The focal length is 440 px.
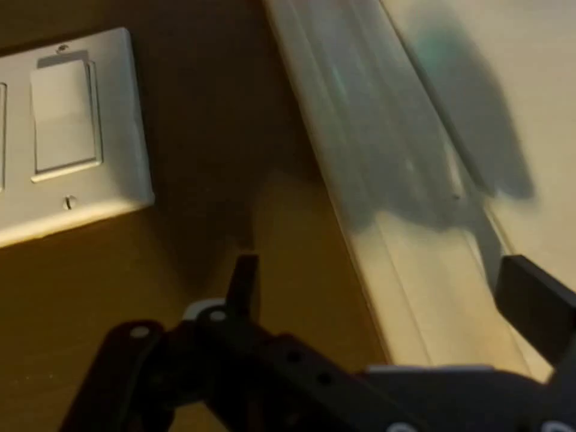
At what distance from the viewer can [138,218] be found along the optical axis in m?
0.196

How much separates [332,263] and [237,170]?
0.205ft

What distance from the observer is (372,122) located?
0.210m

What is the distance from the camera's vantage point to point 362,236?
0.611 ft

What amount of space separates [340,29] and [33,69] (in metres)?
0.161

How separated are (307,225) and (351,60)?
9.4 cm

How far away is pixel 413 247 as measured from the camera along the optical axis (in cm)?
18.4

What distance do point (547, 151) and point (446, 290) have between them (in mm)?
89

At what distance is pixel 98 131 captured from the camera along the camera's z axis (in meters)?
0.210

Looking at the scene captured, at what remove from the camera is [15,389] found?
0.553 feet

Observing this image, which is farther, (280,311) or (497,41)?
(497,41)

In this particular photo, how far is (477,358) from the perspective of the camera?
0.165 meters

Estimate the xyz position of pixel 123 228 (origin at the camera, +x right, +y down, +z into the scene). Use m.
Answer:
(-0.072, 0.005, 0.195)

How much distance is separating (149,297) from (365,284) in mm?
88

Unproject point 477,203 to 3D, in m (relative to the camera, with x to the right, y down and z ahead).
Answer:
(0.084, -0.005, 0.194)

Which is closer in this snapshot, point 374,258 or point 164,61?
point 374,258

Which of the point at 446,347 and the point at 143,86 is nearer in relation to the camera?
the point at 446,347

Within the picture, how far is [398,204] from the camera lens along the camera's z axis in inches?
7.59

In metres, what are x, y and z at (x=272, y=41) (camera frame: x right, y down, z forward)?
(-0.009, -0.095, 0.239)

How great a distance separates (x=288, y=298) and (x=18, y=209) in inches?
4.93

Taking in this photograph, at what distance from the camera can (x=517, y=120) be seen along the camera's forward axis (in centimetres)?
21.3
